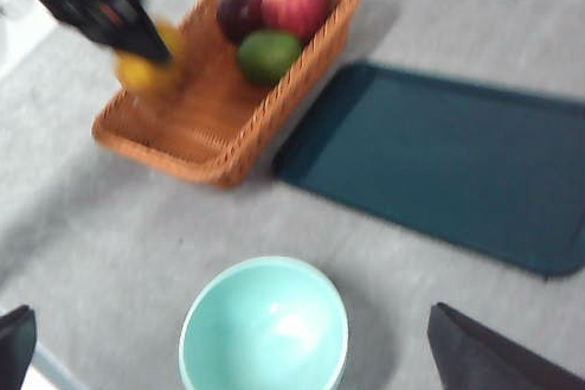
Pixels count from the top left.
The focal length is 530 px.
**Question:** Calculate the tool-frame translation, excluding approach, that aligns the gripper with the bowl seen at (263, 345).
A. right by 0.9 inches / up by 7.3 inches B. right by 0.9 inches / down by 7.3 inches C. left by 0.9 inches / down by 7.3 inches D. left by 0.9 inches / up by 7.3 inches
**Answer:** B.

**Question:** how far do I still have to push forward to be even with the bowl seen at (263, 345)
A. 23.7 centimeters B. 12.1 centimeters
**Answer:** A.

